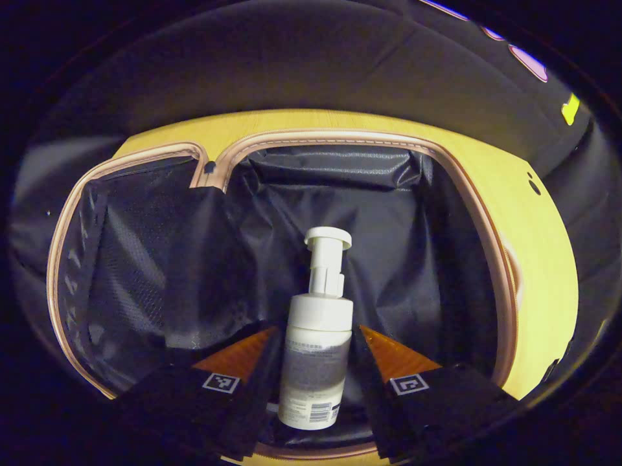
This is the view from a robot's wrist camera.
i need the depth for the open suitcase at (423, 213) around 7.9 inches
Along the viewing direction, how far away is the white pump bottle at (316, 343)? around 4.1 inches
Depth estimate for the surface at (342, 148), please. around 7.3 inches
